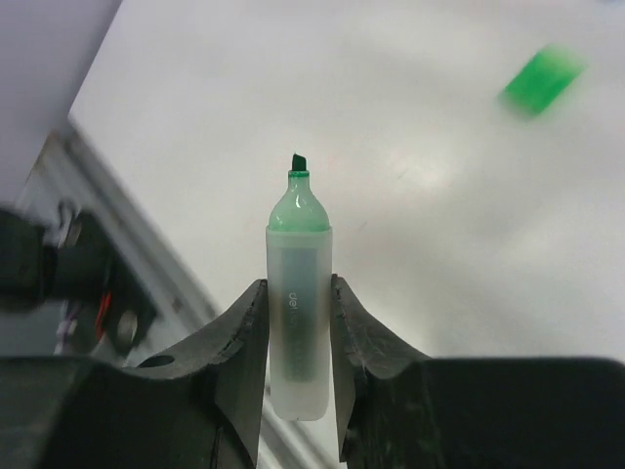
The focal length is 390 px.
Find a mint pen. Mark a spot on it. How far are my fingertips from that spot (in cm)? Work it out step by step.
Where the fingertips would meet: at (300, 287), depth ≈ 14.9 cm
Mint pen: at (298, 229), depth ≈ 13.1 cm
Ahead = object depth - fingertip depth = 13.1 - 14.9 = -1.8 cm
Right of the fingertips ≈ 0.0 cm
Down from the fingertips ≈ -2.2 cm
Distance = √(ahead² + right² + down²) = √((-1.8)² + 0.0² + (-2.2)²) = 2.8 cm
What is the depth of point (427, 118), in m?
0.269
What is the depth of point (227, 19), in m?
0.417
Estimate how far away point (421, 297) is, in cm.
25.0
